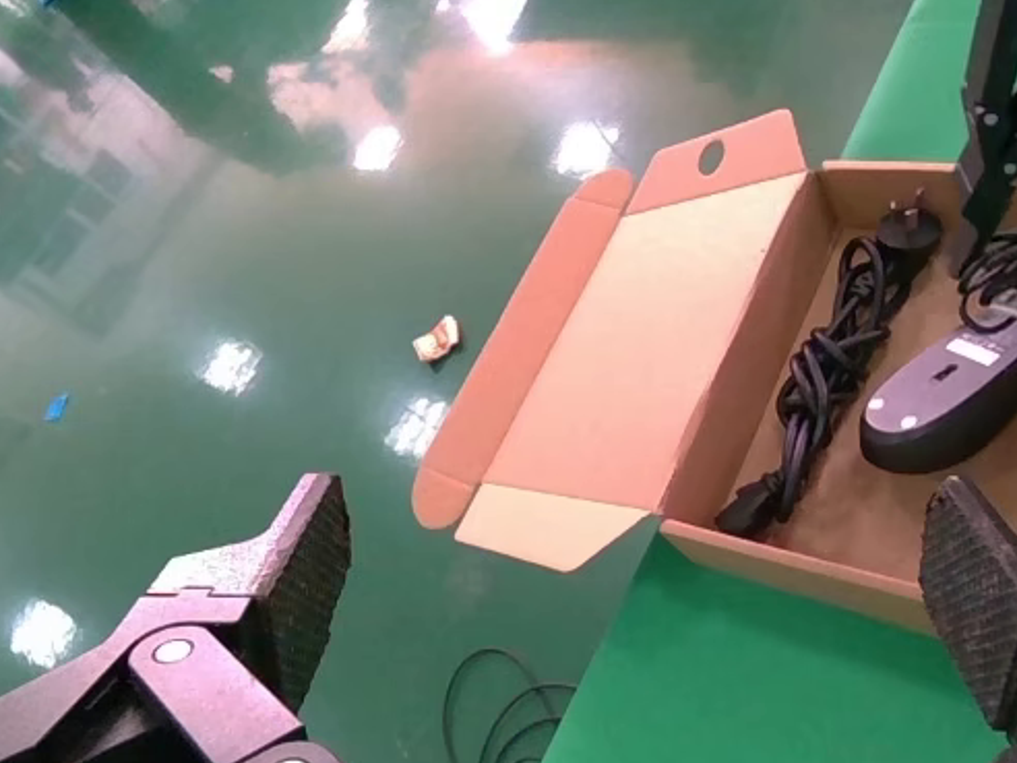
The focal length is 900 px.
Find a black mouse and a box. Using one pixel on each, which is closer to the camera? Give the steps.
Black mouse: pixel (943, 393), depth ≈ 42.0 cm
Box: pixel (614, 385), depth ≈ 54.4 cm
Compare the depths: 42.0 < 54.4
Closer to the camera: black mouse
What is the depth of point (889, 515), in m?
0.451
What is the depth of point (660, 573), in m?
0.494
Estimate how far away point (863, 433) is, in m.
0.439
